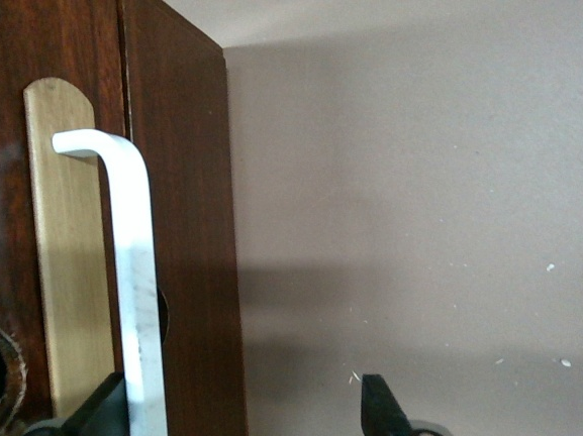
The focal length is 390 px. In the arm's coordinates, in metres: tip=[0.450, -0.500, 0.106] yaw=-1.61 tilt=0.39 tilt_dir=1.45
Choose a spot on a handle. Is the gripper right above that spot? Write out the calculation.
Handle: pixel (137, 304)
Where the gripper would land: (319, 326)
Gap right in the image ≈ -0.022 m
Gap up in the image ≈ 0.044 m
Image right, in the arm's axes = (cos(yaw), sin(yaw)) = (cos(-1.61), sin(-1.61)) = (-0.039, -0.999)
Image up, in the arm's axes = (-sin(yaw), cos(yaw)) = (0.999, -0.039)
Move = gap right × image right + gap up × image up = -0.022 × (-0.039, -0.999) + 0.044 × (0.999, -0.039) = (0.045, 0.020) m
Goal = tip + move = (0.450, -0.500) + (0.045, 0.020) = (0.495, -0.480) m
Distance to move = √(0.045² + 0.020²) = 0.049 m
Lined up (within 0.02 m)? 0.049 ≥ 0.02, so no
